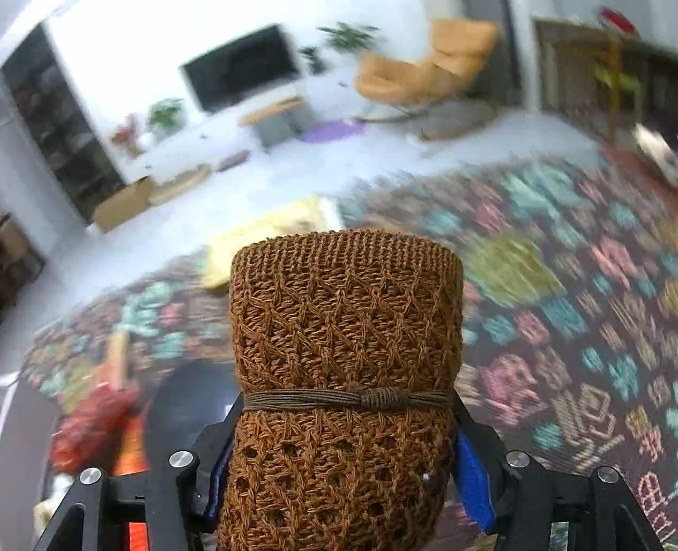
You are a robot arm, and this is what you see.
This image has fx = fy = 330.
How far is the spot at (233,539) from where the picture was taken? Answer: Maybe 5.8 cm.
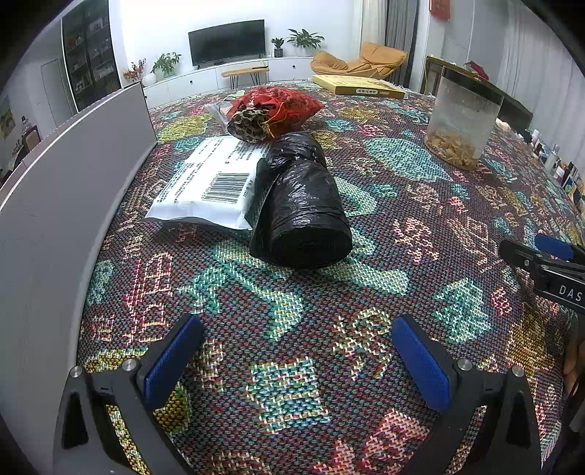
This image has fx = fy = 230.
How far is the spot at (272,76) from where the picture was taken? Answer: Maybe 203.1 cm.
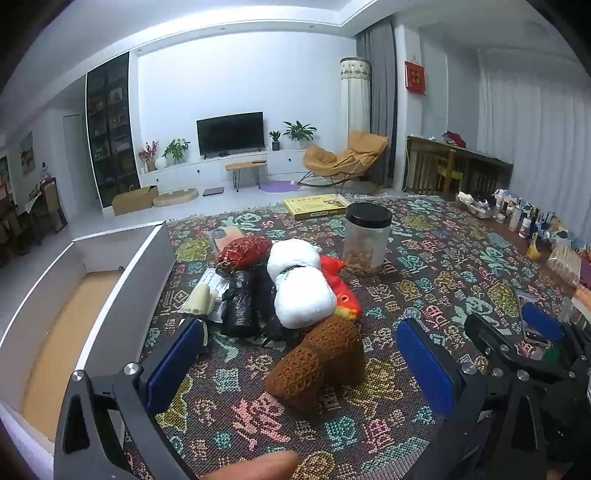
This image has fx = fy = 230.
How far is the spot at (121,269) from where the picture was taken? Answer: Maybe 44.1 cm.
